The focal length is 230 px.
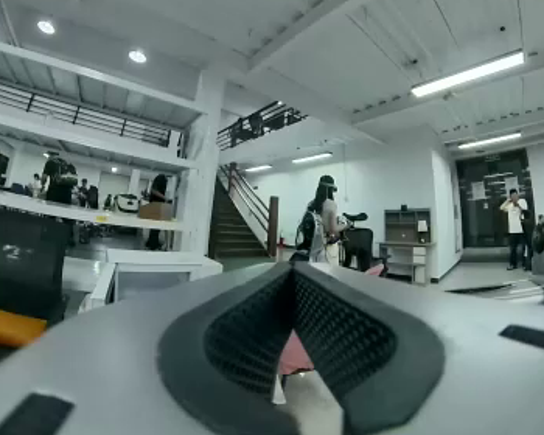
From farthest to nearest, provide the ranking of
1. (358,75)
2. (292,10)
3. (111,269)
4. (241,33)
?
(358,75) > (241,33) > (292,10) > (111,269)

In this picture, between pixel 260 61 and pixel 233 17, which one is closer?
pixel 233 17

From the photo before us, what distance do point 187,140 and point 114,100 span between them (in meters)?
0.72

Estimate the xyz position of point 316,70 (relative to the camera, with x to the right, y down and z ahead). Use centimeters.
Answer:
(53.3, -176.0, 242.2)

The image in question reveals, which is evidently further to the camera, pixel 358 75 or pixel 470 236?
pixel 470 236

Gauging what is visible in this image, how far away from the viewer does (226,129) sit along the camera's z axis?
7.04 m

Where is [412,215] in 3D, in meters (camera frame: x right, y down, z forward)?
(2.521, 0.060, 3.888)

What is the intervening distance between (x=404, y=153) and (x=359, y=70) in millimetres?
2319

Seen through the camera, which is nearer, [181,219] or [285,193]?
[181,219]

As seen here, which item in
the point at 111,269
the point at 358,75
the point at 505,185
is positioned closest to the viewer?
the point at 111,269

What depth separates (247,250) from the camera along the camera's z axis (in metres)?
4.71

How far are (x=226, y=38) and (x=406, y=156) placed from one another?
3.77 metres

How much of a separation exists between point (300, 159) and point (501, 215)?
17.730 feet

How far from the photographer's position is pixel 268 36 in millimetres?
1892

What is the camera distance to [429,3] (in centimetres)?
116.5

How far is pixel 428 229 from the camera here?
3.70 metres

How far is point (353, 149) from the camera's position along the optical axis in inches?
188.16

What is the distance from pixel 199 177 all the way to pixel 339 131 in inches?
138.18

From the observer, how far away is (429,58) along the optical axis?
163.6cm

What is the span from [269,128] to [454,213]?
515.7 centimetres

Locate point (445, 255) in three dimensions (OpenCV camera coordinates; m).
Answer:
(3.239, 0.892, 3.934)

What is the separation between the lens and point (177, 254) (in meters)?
1.15

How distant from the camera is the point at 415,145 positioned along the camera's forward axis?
12.554ft
